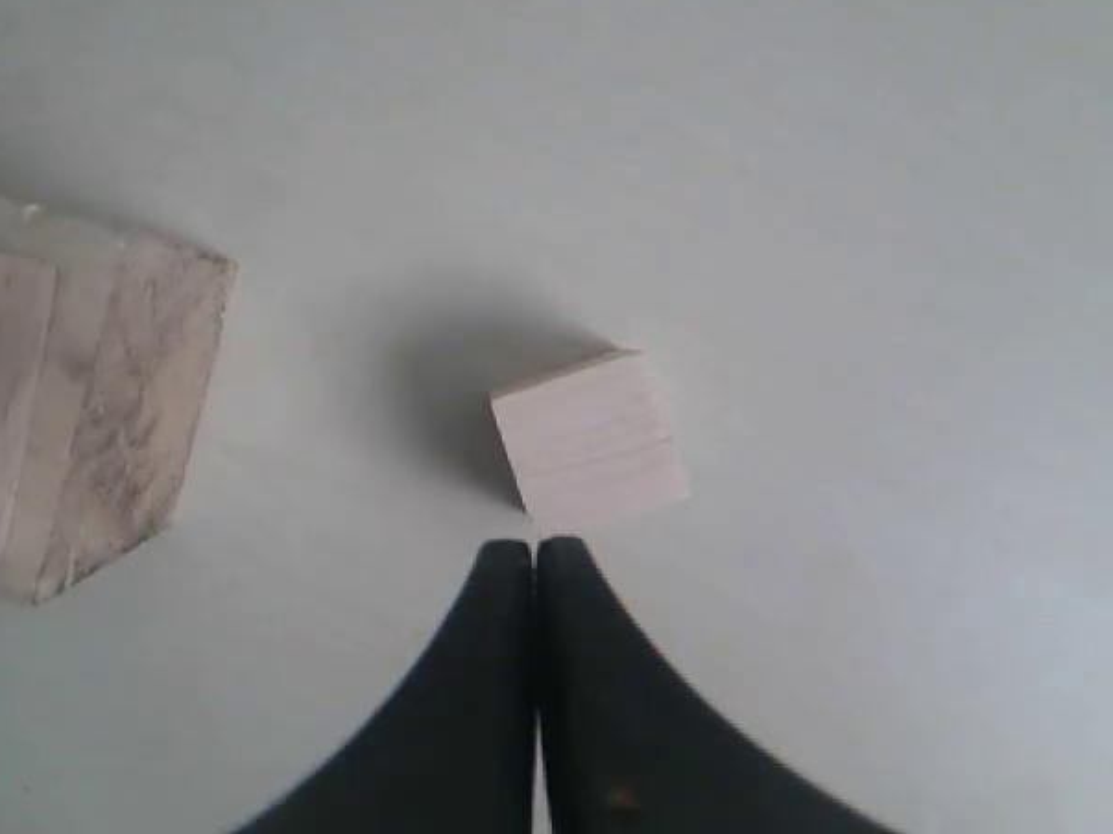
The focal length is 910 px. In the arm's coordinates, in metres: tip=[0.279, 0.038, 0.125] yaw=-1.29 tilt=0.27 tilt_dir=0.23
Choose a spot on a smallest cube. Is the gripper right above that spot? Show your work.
Smallest cube: at (586, 436)
Spot straight below the gripper: (511, 456)
Error right in the image ≈ 0.018 m
Error up in the image ≈ 0.005 m
Image right, in the arm's axes = (cos(yaw), sin(yaw)) = (cos(-1.29), sin(-1.29)) = (0.277, -0.961)
Image up, in the arm's axes = (-sin(yaw), cos(yaw)) = (0.961, 0.277)
Move = error right * image right + error up * image up = 0.018 * (0.277, -0.961) + 0.005 * (0.961, 0.277) = (0.010, -0.016) m
Goal = tip + move = (0.279, 0.038) + (0.010, -0.016) = (0.289, 0.022) m
Distance to move = sqrt(0.010^2 + (-0.016)^2) = 0.019 m
Lined up (within 0.02 m)? 0.019 < 0.02, so yes
